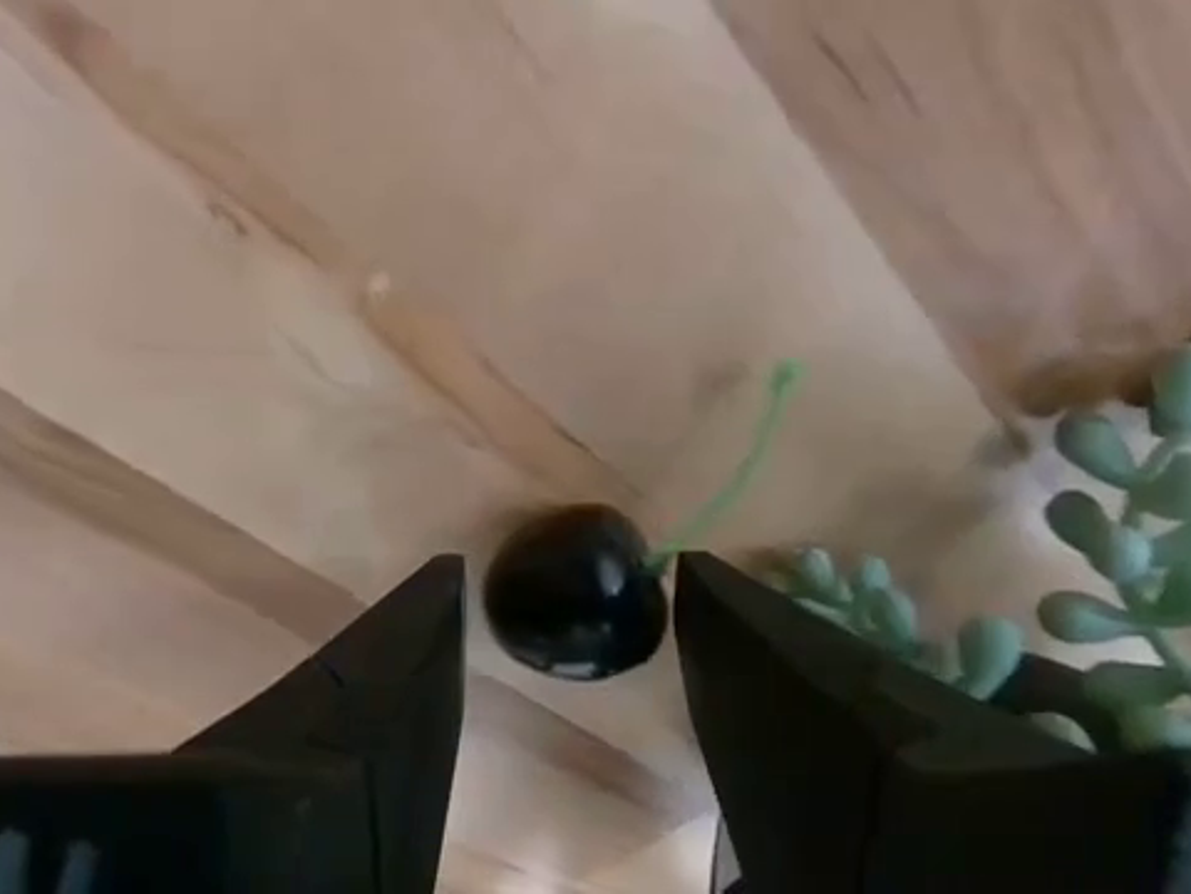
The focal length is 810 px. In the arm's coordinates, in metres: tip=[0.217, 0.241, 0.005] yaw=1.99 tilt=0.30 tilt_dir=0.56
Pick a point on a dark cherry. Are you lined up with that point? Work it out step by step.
Dark cherry: pixel (569, 592)
Going straight down, the gripper lands at: (578, 571)
Error right in the image: about -0.002 m
Error up in the image: about -0.002 m
Image right, in the arm's axes = (cos(yaw), sin(yaw)) = (cos(1.99), sin(1.99)) = (-0.407, 0.913)
Image up, in the arm's axes = (-sin(yaw), cos(yaw)) = (-0.913, -0.407)
Move = error right * image right + error up * image up = -0.002 * (-0.407, 0.913) + (-0.002) * (-0.913, -0.407) = (0.003, -0.001) m
New position = tip + move = (0.217, 0.241) + (0.003, -0.001) = (0.220, 0.240) m
Distance to move = sqrt(0.003^2 + (-0.001)^2) = 0.003 m
Lined up (within 0.02 m)? 0.003 < 0.02, so yes
